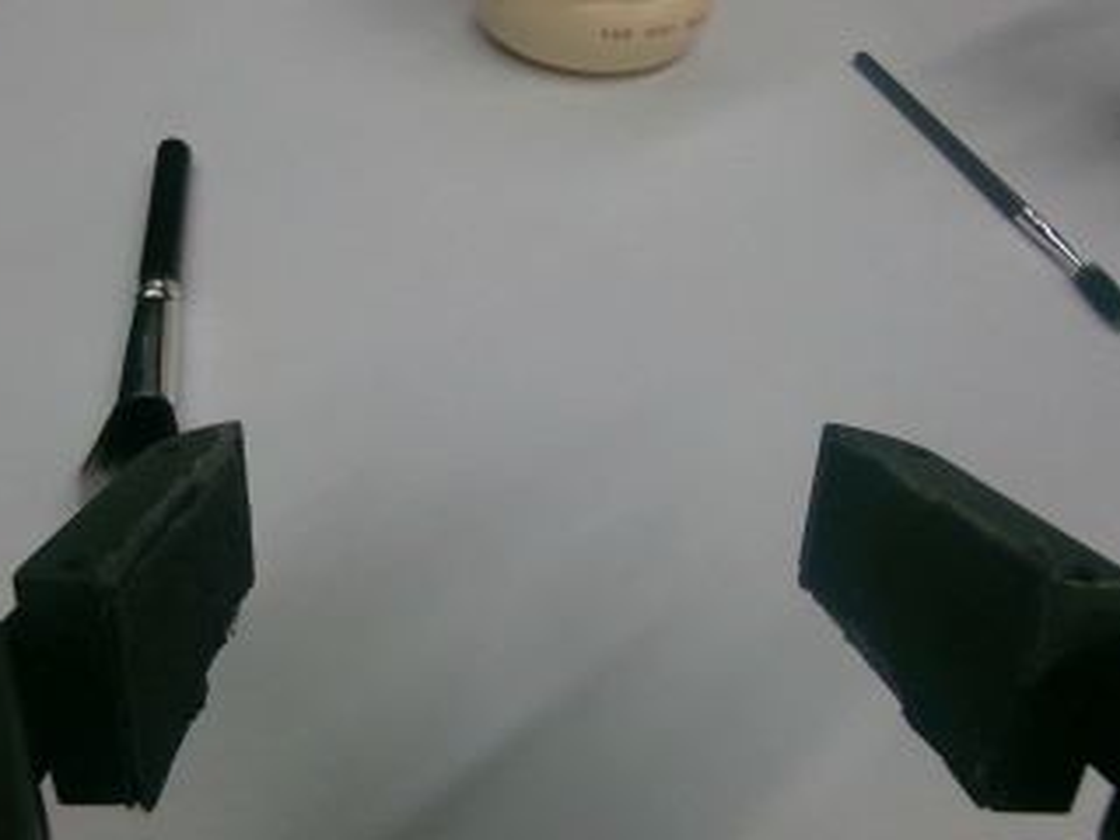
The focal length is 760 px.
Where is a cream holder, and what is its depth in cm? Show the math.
Pixel: (589, 36)
Opposite edges: (495, 36), (698, 36)
Size in the image = 698 - 495 = 203 px
Real size ≈ 8.3 cm
Depth = focal length * real size / size in the image = 760 * 8.3 / 203 = 31.1 cm
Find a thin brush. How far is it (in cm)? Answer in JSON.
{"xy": [1097, 288], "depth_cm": 24.0}
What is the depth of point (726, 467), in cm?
19.8
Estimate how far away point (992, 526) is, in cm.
7.1
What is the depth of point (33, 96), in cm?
29.1
